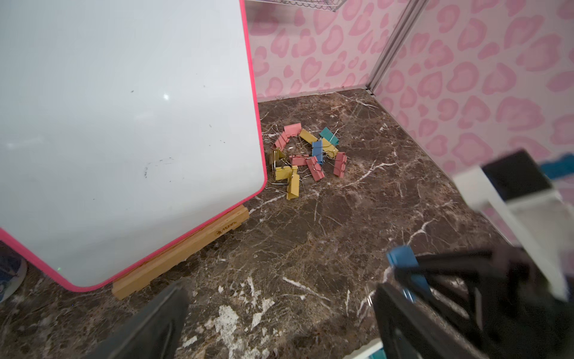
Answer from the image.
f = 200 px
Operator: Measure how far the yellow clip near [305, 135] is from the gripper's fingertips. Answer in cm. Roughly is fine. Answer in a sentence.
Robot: The distance from the fingertips to the yellow clip near [305, 135] is 44 cm.
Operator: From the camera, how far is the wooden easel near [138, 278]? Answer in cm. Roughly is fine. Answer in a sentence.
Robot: The z-distance from the camera to the wooden easel near [138, 278] is 25 cm.
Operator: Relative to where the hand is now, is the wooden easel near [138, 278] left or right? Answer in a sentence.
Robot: To grasp the wooden easel near [138, 278], the jaws have to slide left.
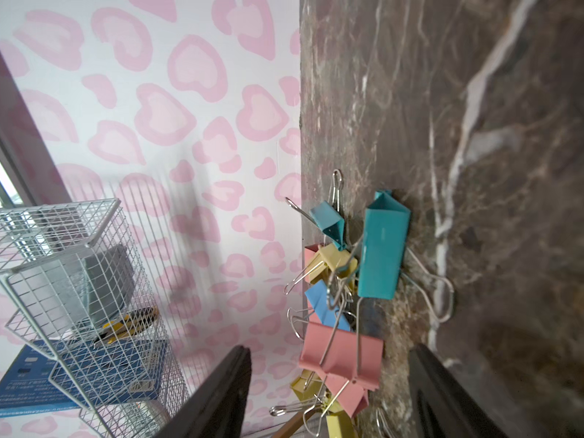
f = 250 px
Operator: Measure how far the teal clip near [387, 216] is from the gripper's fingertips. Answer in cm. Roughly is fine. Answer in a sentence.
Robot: The distance from the fingertips to the teal clip near [387, 216] is 6 cm.
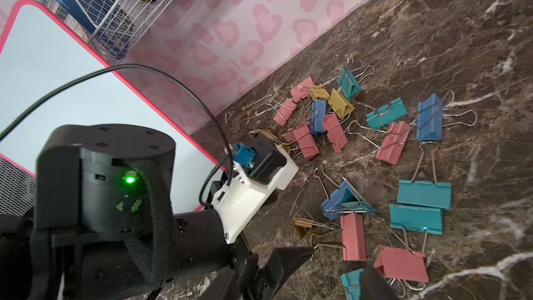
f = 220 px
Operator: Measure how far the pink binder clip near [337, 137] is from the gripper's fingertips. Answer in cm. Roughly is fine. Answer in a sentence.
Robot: The distance from the fingertips to the pink binder clip near [337, 137] is 26 cm.
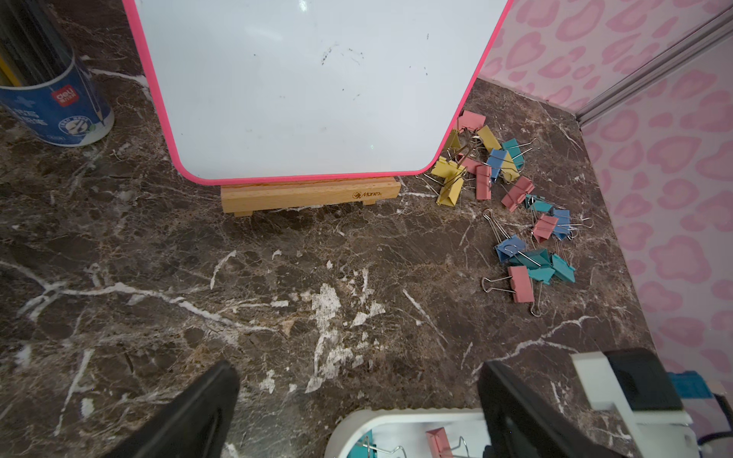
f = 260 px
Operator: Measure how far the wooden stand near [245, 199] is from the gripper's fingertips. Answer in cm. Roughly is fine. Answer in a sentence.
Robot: The distance from the fingertips to the wooden stand near [245, 199] is 19 cm.
